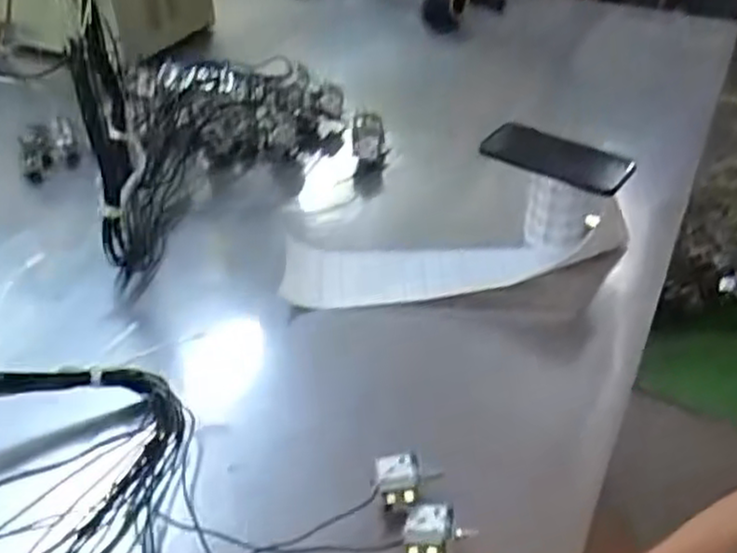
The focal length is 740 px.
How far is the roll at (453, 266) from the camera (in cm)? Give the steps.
Opposite edges: (281, 282), (628, 236)
Actual size ~ 39.7 cm
Size in pixels = sqrt((628 - 281)**2 + (282 - 236)**2) = 350 px
Distance = focal length * actual size / size in pixels = 740 * 39.7 / 350 = 83.9 cm
